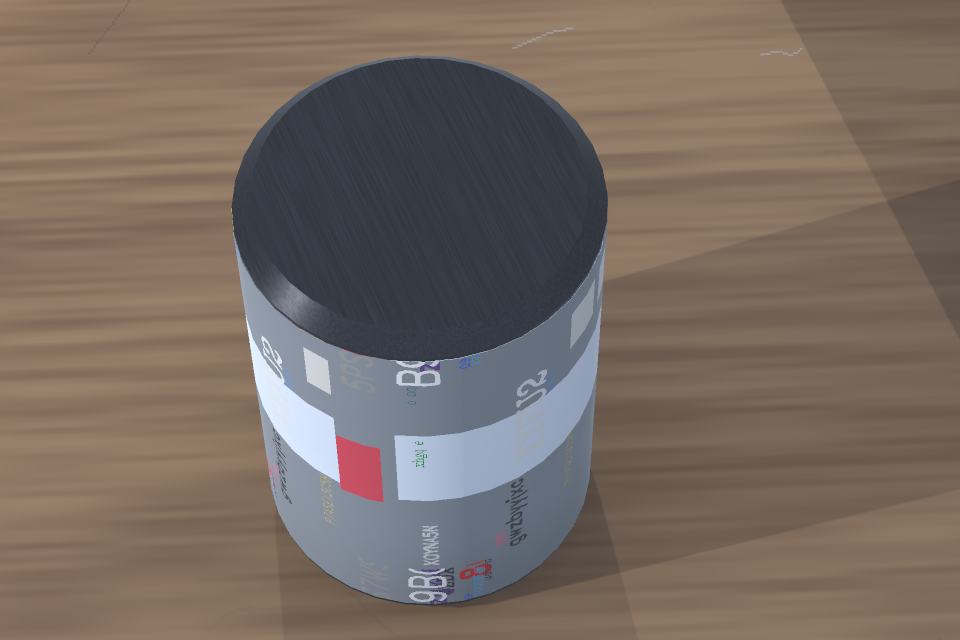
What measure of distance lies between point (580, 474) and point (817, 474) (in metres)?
0.063

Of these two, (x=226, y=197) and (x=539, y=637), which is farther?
(x=226, y=197)

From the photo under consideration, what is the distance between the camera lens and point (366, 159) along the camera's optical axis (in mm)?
479

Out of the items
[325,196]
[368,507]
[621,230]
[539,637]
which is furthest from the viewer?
[621,230]

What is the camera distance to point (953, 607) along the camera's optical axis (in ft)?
1.794

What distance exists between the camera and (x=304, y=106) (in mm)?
487

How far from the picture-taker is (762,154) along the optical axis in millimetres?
618

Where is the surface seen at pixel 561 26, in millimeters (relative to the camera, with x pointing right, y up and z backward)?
(22, 77, -642)

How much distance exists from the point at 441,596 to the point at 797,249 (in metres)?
0.133

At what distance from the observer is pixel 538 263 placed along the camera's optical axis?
0.465m

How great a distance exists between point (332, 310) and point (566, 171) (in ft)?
0.182

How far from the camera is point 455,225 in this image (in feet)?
1.543

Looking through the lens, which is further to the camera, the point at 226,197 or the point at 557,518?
the point at 226,197

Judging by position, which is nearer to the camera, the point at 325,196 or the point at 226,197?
the point at 325,196

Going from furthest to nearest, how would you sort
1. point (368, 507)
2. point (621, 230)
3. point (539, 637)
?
point (621, 230) → point (539, 637) → point (368, 507)

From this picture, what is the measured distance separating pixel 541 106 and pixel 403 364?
64 millimetres

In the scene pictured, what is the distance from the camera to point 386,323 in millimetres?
458

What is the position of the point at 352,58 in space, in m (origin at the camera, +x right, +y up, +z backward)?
(-0.033, 0.068, -0.636)

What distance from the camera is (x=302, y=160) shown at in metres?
0.479

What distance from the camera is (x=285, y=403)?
0.495 meters

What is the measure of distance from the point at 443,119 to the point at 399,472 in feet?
0.237

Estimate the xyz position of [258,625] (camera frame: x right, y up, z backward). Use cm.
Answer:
(-5.0, -6.8, -54.5)

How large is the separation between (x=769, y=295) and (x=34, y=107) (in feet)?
0.639
